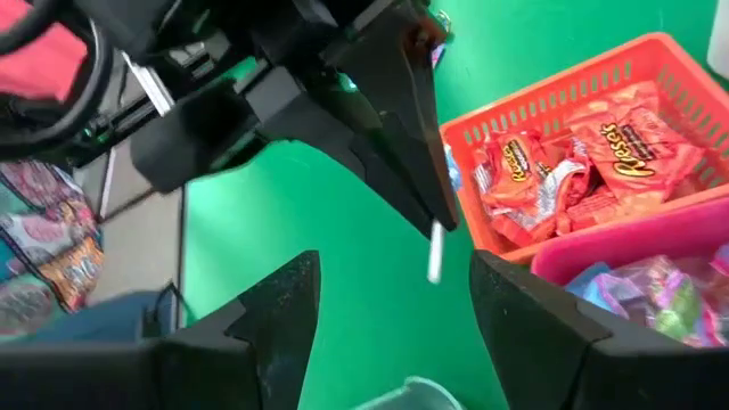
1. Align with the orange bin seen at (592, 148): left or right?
Right, as far as I can tell.
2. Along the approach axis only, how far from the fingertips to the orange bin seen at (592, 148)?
Around 14.5 cm forward.
